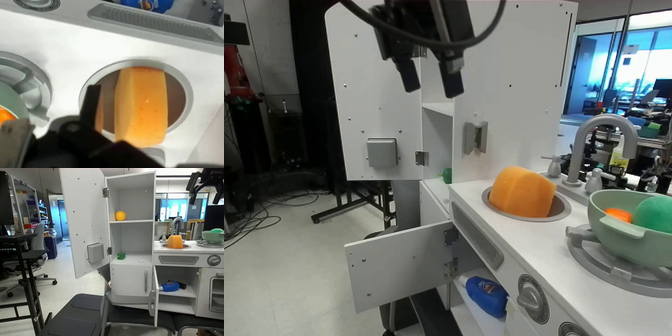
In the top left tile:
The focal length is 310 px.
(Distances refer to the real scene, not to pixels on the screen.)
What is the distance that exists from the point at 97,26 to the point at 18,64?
108 mm

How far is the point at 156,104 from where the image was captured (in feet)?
1.25

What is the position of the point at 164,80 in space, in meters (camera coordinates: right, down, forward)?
(0.069, -0.005, 0.401)

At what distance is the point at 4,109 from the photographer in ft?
1.19

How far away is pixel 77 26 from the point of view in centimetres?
36.4

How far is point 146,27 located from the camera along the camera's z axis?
0.40m

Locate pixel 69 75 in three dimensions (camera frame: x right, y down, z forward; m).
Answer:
(-0.055, -0.011, 0.411)

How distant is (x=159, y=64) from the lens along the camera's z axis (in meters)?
0.40

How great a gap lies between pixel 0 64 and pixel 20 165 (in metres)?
0.31

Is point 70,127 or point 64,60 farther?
point 64,60

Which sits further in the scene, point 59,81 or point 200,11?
point 200,11

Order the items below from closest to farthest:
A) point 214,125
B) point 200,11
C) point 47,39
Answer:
point 47,39 < point 214,125 < point 200,11

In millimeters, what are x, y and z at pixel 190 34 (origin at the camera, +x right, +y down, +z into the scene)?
(107, -68, 414)

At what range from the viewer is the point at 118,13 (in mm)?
409

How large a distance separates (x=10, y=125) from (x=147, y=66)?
11.84 inches

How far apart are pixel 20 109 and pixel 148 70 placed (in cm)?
16.3

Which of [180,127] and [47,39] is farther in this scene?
[180,127]

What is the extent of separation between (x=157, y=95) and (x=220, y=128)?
127 mm

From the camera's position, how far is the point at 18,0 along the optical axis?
378 millimetres

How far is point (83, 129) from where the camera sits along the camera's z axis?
11.4cm

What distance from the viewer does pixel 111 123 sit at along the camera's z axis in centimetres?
45.8

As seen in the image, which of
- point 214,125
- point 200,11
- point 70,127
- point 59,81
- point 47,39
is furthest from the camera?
point 200,11

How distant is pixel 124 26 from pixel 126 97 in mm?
91
